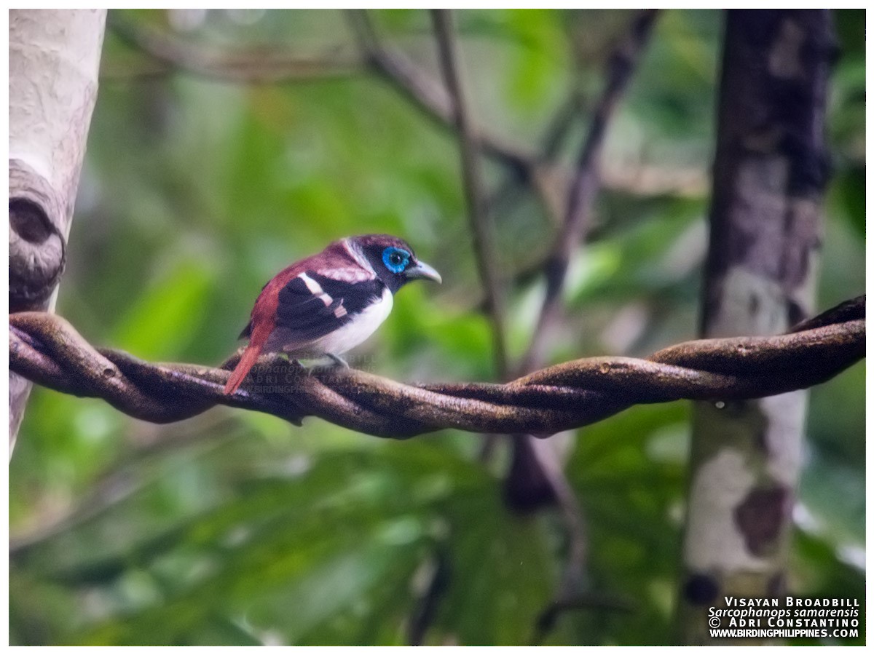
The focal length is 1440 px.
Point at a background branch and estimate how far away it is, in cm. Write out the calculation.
Location: (473, 187)
Edges: (438, 9), (504, 378)
Span in pixels = sqrt((504 - 438)^2 + (378 - 9)^2) = 375 px
Physical span: about 33.0 cm
Depth = focal length * physical span / span in pixels = 1440 * 33.0 / 375 = 126.7 cm
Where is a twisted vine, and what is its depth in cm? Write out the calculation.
Location: (444, 400)
Edges: (16, 370), (860, 357)
Span in pixels = sqrt((860 - 16)^2 + (370 - 357)^2) = 844 px
Physical span: about 46.5 cm
Depth = focal length * physical span / span in pixels = 1440 * 46.5 / 844 = 79.3 cm
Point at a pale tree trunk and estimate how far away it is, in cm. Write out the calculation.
Location: (757, 302)
Edges: (704, 642), (783, 14)
Span in pixels = sqrt((783 - 704)^2 + (642 - 14)^2) = 633 px
Physical span: about 47.1 cm
Depth = focal length * physical span / span in pixels = 1440 * 47.1 / 633 = 107.1 cm
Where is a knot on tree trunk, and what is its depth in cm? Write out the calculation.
Location: (33, 237)
Edges: (31, 167), (35, 307)
Span in pixels = sqrt((35 - 31)^2 + (307 - 167)^2) = 140 px
Physical span: about 8.6 cm
Depth = focal length * physical span / span in pixels = 1440 * 8.6 / 140 = 88.5 cm
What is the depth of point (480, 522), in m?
1.223
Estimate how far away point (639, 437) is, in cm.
118.9
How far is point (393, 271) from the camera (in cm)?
91.1
